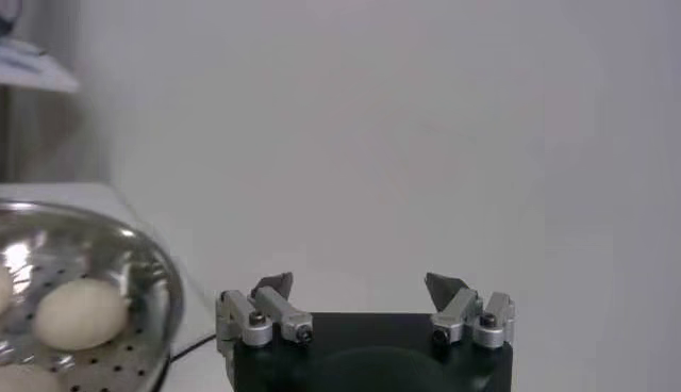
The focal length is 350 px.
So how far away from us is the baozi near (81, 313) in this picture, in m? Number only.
0.325

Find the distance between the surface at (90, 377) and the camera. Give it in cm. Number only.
31.1

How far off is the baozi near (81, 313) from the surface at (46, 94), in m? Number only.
1.064

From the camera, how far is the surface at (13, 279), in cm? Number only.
36.8

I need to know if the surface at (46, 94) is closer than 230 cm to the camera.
yes

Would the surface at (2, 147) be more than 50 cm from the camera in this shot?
yes

